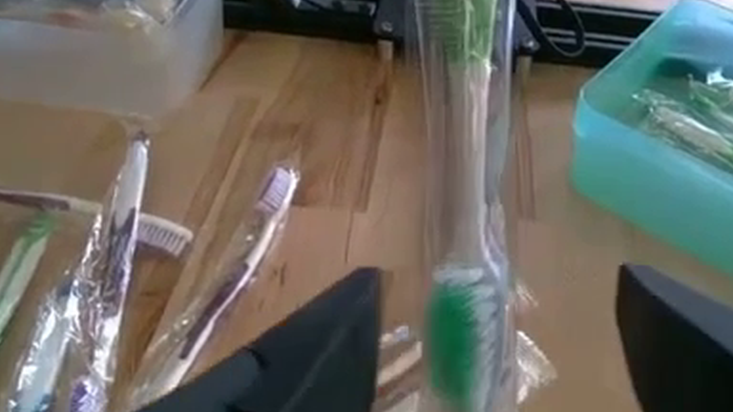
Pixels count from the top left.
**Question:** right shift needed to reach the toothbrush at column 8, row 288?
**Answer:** No

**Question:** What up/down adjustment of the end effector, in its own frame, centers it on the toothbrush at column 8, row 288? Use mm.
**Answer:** Down: 96mm.

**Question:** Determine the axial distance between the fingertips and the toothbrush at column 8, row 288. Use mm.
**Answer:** 160mm.

